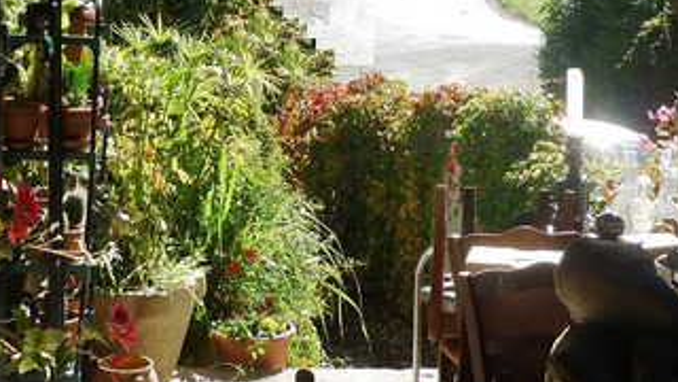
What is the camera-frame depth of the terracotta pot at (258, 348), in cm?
498.8
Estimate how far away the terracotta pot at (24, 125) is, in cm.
377.7
